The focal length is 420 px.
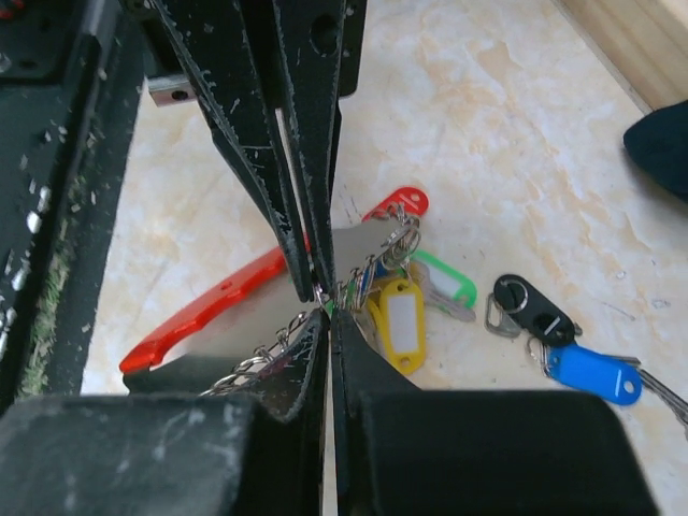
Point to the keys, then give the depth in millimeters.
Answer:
(398, 323), 208 millimeters

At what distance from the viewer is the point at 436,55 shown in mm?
296

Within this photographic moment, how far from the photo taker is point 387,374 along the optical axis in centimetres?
8.7

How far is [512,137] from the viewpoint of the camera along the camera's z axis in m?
0.272

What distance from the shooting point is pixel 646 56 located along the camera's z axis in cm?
26.7

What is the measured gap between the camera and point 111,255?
0.772 feet

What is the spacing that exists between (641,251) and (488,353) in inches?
4.53

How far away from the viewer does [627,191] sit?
25.9 centimetres

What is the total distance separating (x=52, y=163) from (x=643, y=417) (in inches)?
14.21

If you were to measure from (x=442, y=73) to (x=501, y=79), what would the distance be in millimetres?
41

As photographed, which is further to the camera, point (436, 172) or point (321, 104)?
point (436, 172)

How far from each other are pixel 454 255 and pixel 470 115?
0.334 ft

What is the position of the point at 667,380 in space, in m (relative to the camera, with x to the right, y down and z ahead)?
(0.170, 0.062, 0.219)

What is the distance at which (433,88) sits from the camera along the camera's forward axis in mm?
284

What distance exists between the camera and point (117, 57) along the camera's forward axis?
30.8 cm

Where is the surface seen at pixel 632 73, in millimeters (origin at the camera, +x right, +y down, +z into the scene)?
(193, -126, 279)

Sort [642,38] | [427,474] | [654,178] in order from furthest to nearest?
[642,38]
[654,178]
[427,474]

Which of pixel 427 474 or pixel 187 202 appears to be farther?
pixel 187 202
